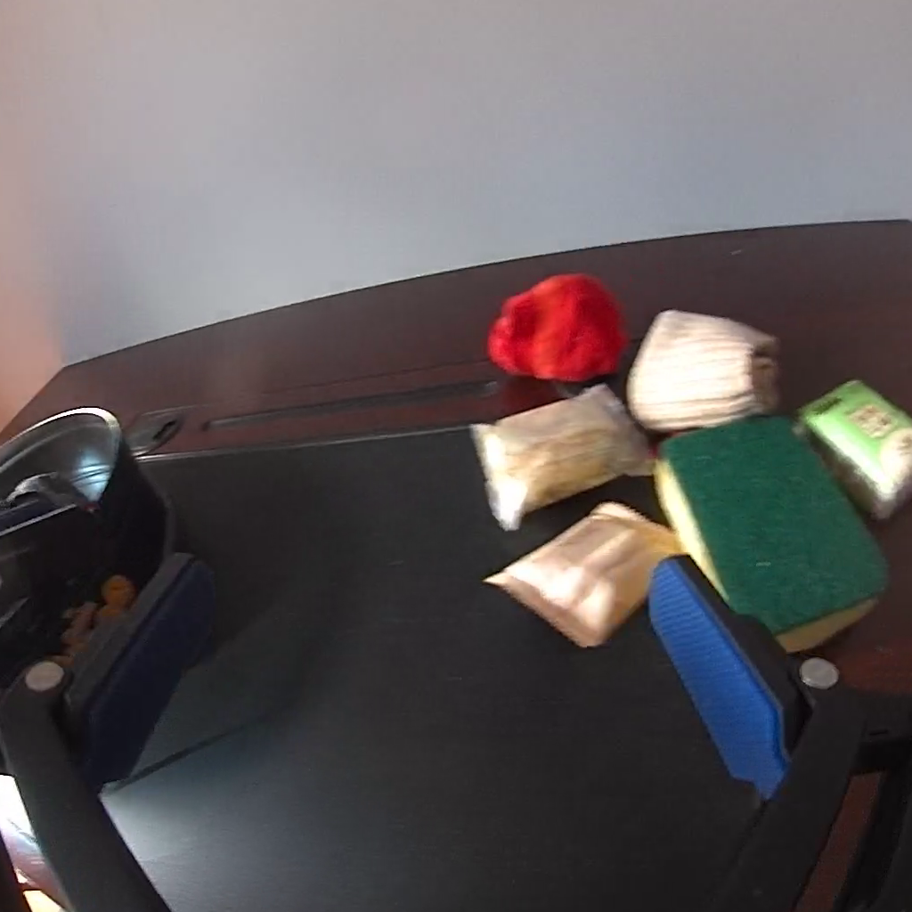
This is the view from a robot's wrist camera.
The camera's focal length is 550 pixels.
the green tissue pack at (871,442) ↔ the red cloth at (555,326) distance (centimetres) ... 18.5
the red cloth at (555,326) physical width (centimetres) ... 7.7
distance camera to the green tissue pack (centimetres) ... 18.4
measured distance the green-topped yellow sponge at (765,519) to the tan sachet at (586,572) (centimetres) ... 7.0
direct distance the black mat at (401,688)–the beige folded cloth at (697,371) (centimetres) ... 18.7
